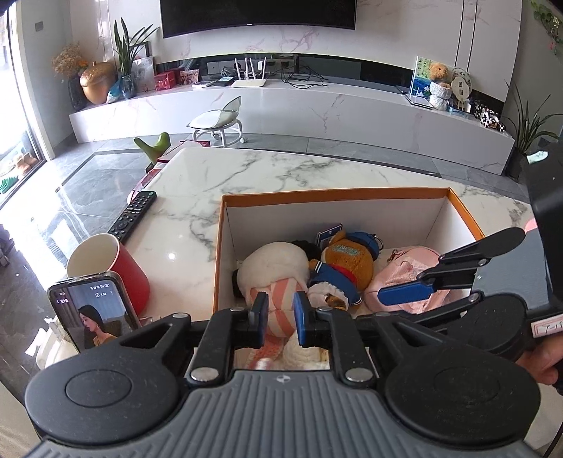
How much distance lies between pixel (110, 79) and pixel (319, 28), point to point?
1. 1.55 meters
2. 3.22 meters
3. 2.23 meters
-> 1
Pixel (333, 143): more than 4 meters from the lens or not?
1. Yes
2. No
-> 2
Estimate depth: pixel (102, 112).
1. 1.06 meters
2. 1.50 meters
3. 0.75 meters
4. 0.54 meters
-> 2
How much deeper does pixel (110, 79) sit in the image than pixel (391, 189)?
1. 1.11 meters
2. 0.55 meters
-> 1
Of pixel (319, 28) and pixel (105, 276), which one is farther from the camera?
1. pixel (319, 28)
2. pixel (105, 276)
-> 1
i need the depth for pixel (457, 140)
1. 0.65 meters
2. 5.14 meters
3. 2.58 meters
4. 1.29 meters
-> 4
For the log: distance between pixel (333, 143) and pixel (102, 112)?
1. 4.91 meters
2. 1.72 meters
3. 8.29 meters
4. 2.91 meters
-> 2
